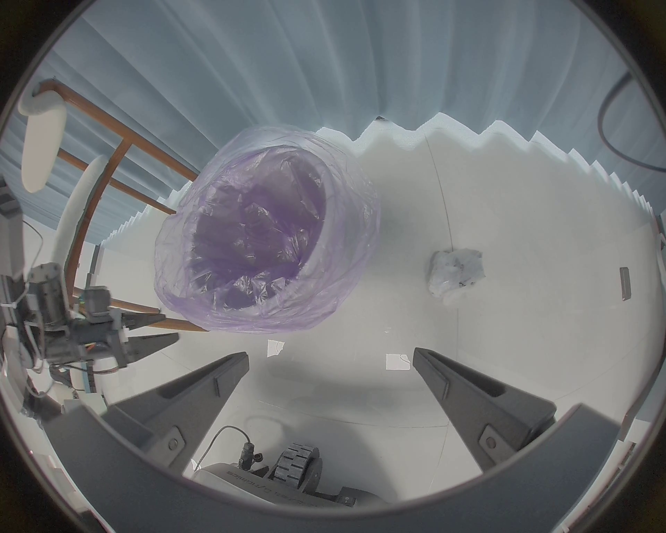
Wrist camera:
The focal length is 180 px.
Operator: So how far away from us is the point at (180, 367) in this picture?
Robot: 18.4 inches.
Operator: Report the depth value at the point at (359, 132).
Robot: It's 16.6 inches away.
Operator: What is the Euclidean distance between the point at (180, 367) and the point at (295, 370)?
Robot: About 19.2 inches.
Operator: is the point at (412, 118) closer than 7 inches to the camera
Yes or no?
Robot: No.
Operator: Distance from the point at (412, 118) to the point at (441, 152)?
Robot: Roughly 4.8 inches.
